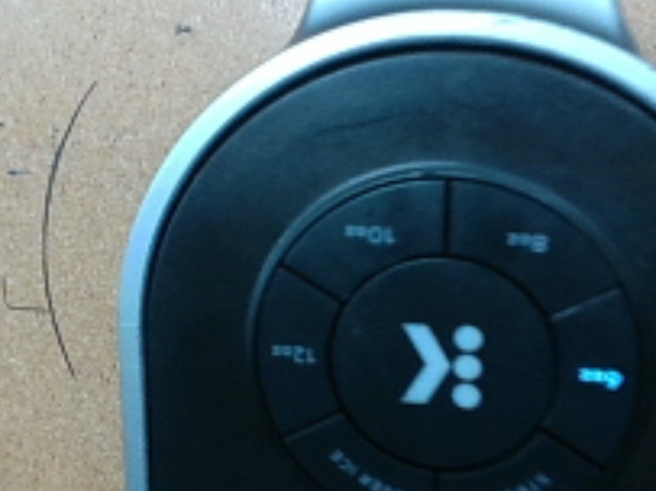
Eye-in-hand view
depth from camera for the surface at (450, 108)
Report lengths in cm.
16.1 cm

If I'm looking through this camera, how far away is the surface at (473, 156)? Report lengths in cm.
16.2 cm

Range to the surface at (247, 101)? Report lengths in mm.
168 mm

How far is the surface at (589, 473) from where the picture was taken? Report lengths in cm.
17.0 cm

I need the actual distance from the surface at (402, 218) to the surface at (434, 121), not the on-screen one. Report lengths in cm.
1.7 cm

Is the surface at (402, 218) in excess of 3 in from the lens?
yep

